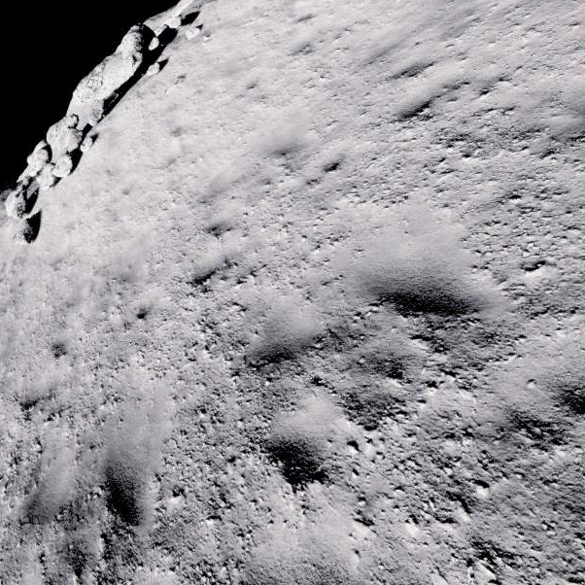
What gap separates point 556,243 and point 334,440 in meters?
2.57

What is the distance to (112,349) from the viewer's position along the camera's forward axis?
551cm

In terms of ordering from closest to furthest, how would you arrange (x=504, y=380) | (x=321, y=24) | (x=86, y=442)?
(x=504, y=380)
(x=86, y=442)
(x=321, y=24)

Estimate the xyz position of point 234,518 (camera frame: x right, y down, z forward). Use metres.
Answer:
(-0.53, 2.08, 2.88)

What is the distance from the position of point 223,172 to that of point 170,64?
6260 millimetres

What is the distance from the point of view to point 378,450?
2568 mm

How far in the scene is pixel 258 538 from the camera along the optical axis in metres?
2.69

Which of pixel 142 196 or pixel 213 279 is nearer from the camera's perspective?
pixel 213 279

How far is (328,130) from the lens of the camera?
5386mm

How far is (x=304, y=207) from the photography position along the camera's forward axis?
15.7 ft

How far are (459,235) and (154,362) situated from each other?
4491mm

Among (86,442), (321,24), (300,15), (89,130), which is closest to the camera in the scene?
(86,442)

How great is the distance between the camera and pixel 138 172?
817 cm

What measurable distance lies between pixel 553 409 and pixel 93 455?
5.34 meters

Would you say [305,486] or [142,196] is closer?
[305,486]

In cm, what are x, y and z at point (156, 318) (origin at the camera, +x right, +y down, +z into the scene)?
(-231, 44, 530)

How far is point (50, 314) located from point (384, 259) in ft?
25.2

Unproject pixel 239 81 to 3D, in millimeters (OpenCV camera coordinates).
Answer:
(-1329, -5291, 7726)

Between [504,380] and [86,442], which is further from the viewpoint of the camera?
[86,442]

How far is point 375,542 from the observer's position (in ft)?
7.41

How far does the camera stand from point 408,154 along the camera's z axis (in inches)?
164

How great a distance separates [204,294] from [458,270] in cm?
360

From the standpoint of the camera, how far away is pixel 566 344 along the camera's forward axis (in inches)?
89.9
